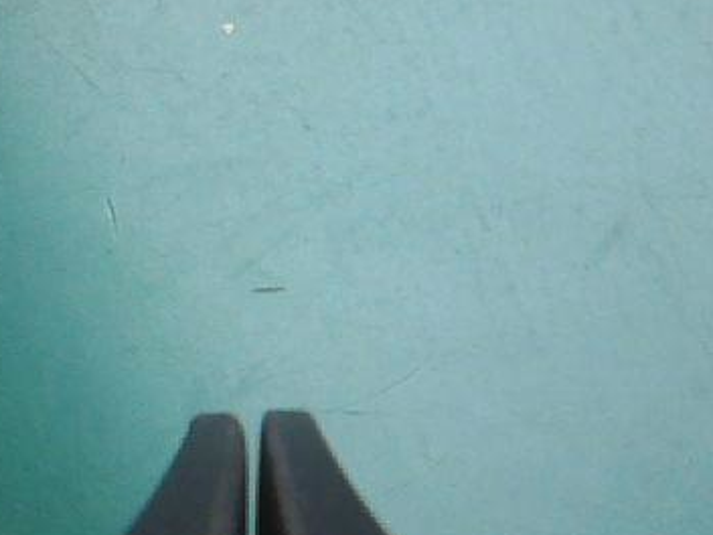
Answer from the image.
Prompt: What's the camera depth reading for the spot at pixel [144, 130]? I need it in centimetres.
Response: Approx. 29.6 cm.

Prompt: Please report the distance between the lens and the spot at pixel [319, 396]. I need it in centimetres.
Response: Approx. 27.9 cm.

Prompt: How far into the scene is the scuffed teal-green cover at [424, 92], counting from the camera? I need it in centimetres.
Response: Approx. 30.9 cm.

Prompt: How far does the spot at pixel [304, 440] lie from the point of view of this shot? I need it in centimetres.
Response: Approx. 10.8 cm.

